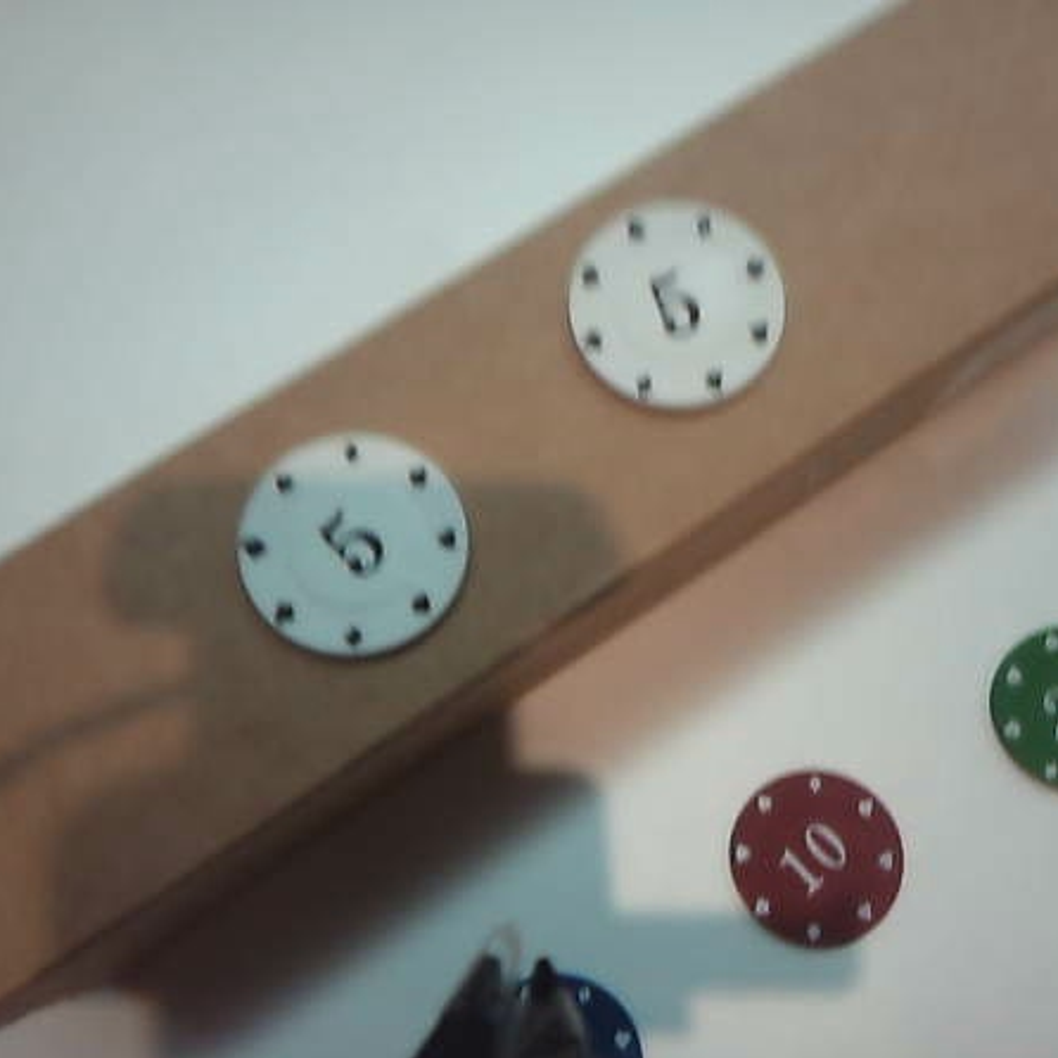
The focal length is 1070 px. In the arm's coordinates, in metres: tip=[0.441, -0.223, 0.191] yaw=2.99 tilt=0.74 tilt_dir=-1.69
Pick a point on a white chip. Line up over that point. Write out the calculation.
White chip: at (354, 527)
Where the gripper would land: (584, 897)
Offset right in the image ~ -0.038 m
Offset up in the image ~ 0.063 m
Image right, in the arm's axes = (cos(yaw), sin(yaw)) = (cos(2.99), sin(2.99)) = (-0.989, 0.151)
Image up, in the arm's axes = (-sin(yaw), cos(yaw)) = (-0.151, -0.989)
Move = offset right * image right + offset up * image up = -0.038 * (-0.989, 0.151) + 0.063 * (-0.151, -0.989) = (0.028, -0.068) m
Goal = tip + move = (0.441, -0.223) + (0.028, -0.068) = (0.469, -0.291) m
Distance to move = sqrt(0.028**2 + (-0.068)**2) = 0.074 m
Lined up before the move (within 0.02 m)? 0.074 >= 0.02, so no
